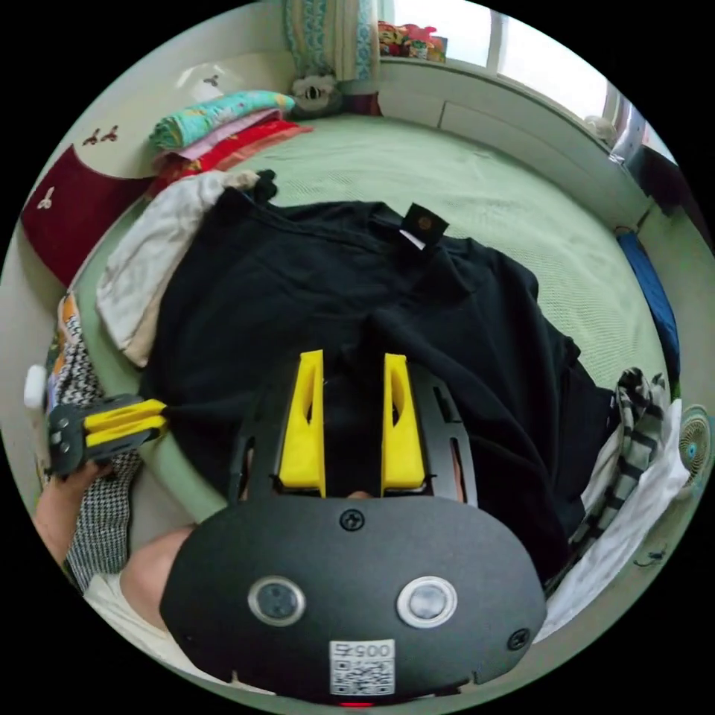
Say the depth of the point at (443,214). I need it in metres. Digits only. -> 0.342
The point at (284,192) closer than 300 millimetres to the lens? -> no
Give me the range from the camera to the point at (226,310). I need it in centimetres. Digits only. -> 26.1
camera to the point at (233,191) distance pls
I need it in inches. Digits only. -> 9.9
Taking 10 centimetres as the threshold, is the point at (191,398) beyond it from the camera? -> yes
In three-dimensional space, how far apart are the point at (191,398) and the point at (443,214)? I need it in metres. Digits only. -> 0.539
